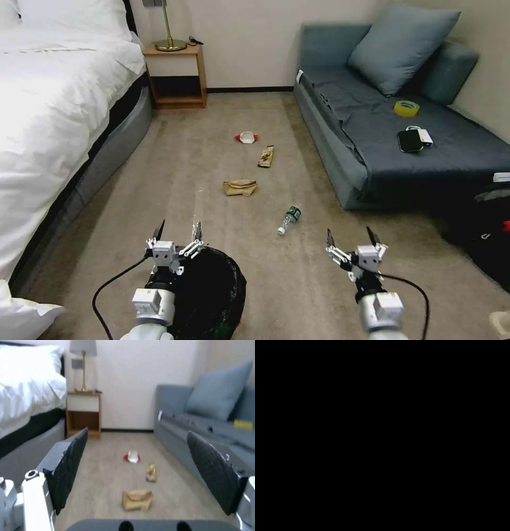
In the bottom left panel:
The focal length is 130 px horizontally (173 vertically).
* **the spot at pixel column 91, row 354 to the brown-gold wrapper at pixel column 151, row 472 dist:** 1297 mm
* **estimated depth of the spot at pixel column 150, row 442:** 1692 mm
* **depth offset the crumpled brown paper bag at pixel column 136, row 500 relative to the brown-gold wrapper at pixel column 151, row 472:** -301 mm
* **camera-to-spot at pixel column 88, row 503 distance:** 743 mm
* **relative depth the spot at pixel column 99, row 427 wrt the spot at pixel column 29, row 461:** 785 mm
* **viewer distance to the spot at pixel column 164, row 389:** 1852 mm
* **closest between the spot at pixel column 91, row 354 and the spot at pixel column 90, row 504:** the spot at pixel column 90, row 504
